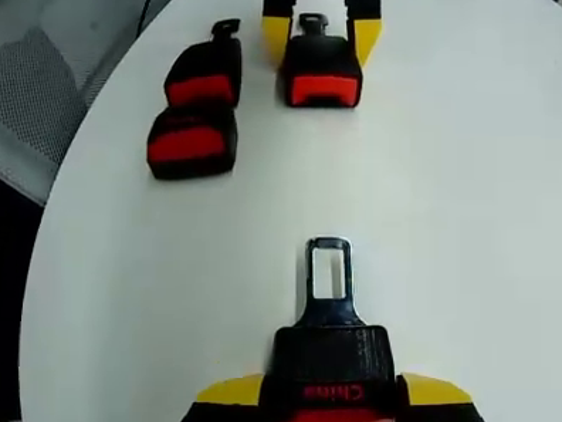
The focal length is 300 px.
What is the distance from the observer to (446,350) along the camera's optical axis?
0.402 feet

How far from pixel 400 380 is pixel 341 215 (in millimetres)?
93

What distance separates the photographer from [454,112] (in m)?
0.210

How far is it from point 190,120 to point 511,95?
1.014 ft

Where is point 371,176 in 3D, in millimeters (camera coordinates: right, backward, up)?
(54, -175, 21)

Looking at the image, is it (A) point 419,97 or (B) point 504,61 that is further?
(B) point 504,61

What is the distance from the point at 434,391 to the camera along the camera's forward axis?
77 millimetres

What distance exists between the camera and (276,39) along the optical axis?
0.200 m

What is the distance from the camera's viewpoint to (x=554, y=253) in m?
0.146

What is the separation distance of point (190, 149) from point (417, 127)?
0.156 meters

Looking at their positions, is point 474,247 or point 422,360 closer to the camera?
point 422,360

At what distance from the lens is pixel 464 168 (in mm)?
180

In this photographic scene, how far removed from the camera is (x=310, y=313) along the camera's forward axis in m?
0.131

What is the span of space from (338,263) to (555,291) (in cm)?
15.5

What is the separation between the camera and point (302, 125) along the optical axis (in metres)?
0.198

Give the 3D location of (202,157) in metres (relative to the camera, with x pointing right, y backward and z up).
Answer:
(-0.044, -0.162, 0.030)

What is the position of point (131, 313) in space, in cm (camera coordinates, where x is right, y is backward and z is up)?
(-8.1, -13.8, -5.1)

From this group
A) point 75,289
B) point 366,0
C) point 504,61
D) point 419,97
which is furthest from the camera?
point 504,61

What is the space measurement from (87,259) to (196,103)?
0.384 ft

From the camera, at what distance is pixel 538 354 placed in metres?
0.114

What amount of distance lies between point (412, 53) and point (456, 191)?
0.569ft

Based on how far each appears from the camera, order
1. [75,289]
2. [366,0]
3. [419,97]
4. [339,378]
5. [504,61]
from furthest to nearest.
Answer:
[504,61], [419,97], [366,0], [75,289], [339,378]

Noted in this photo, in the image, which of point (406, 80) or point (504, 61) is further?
point (504, 61)
